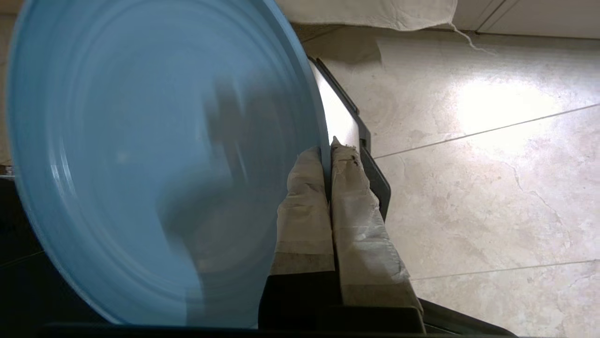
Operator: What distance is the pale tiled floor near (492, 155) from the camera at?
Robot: 685 mm, roughly.
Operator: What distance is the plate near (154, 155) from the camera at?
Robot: 186 mm, roughly.
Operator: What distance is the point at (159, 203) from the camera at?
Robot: 192 mm, roughly.
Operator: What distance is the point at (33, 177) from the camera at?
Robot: 171 mm, roughly.
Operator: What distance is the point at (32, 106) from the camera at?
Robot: 166 mm, roughly.
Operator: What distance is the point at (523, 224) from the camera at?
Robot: 692 mm, roughly.
